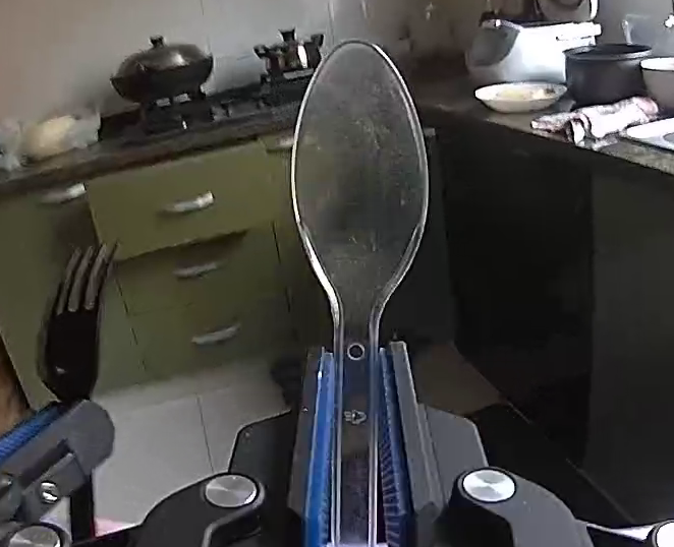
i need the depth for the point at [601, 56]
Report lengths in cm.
about 117.7 cm
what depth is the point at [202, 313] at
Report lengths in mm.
about 1842 mm
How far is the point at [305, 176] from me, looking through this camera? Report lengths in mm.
about 144 mm
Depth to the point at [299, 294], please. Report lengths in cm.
about 190.8 cm
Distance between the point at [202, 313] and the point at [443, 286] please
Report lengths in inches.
about 28.1 in
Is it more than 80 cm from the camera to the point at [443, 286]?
yes
